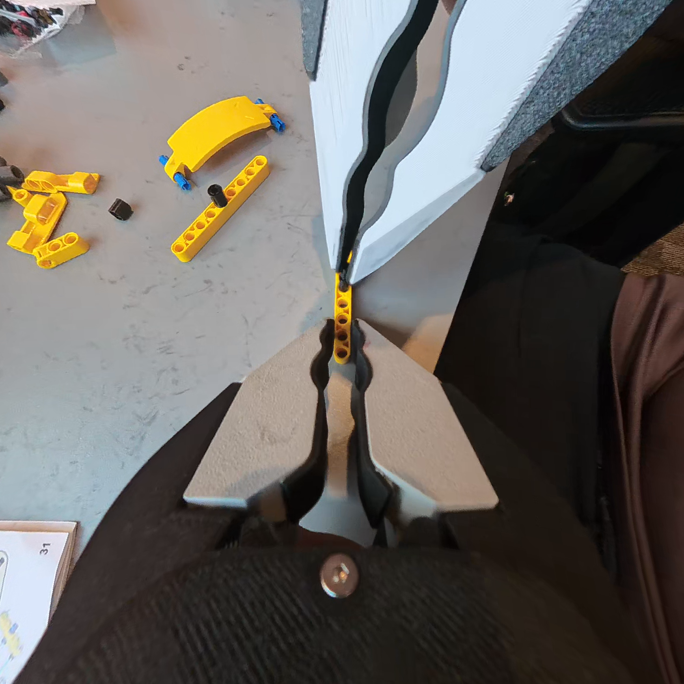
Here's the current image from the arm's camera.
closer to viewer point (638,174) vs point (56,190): point (56,190)
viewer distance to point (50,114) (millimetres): 196
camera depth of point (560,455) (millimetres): 208
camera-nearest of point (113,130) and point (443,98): point (443,98)
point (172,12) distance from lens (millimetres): 222
